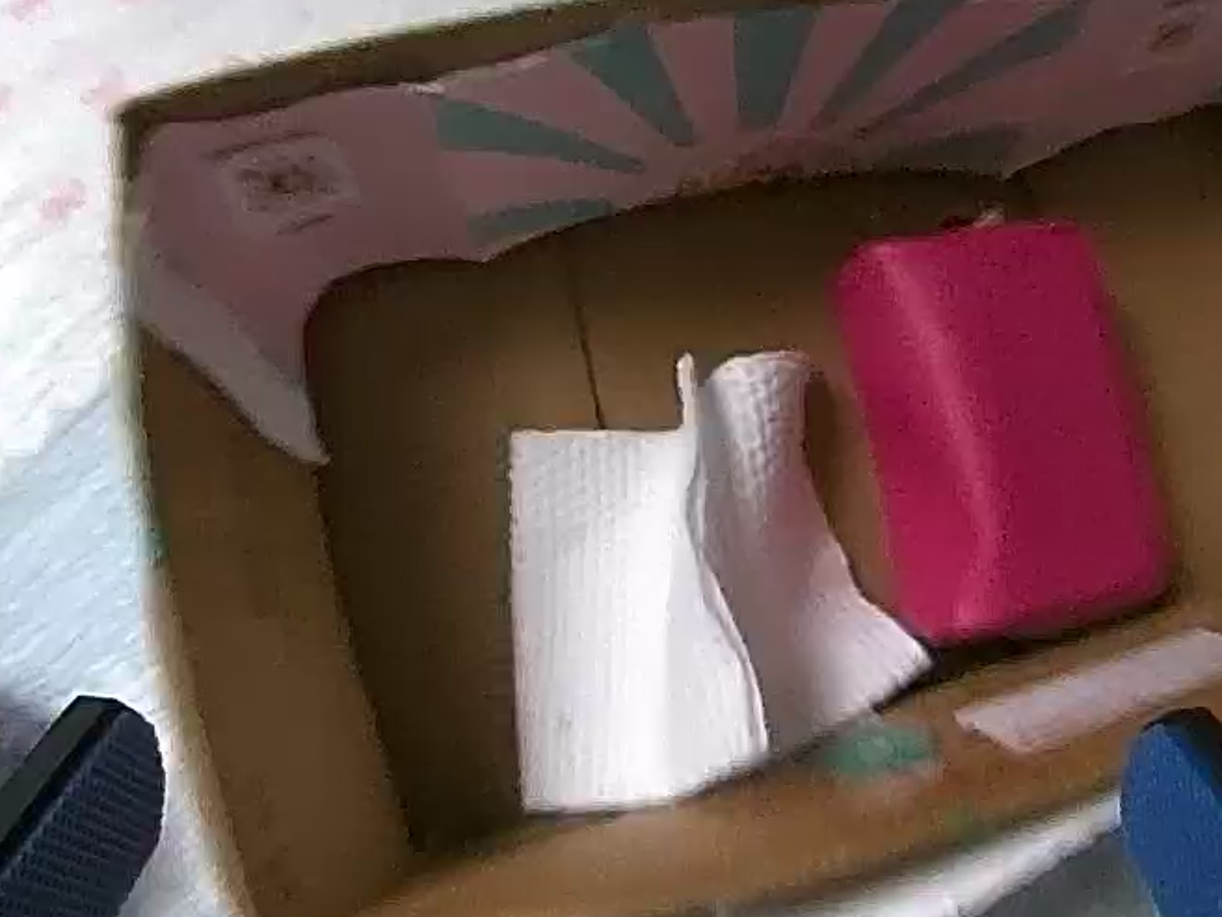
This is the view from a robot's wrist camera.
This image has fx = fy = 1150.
Measuring x from the photo's centre, increasing to the left, is the pink pouch's horizontal error negative or positive? -> Negative
If the photo were mistakenly rotated 180 degrees and then flipped left-to-right, which side of centre would the pink pouch be on, right or left? -> Right
